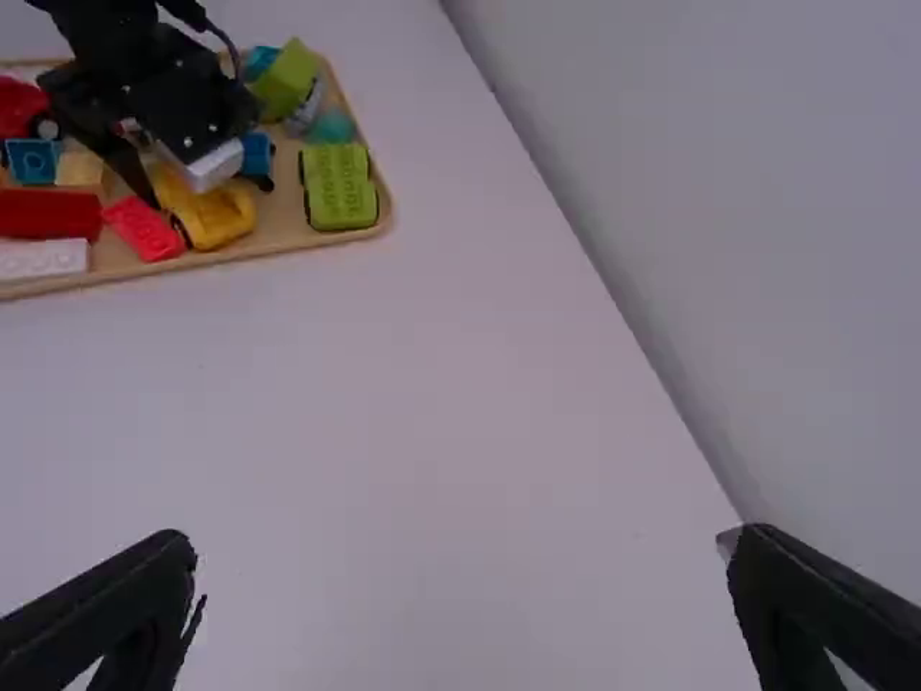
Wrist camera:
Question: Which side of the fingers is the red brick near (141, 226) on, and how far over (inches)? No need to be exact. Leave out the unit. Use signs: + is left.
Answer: +10

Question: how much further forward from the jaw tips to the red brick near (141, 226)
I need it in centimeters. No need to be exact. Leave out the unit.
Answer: 36

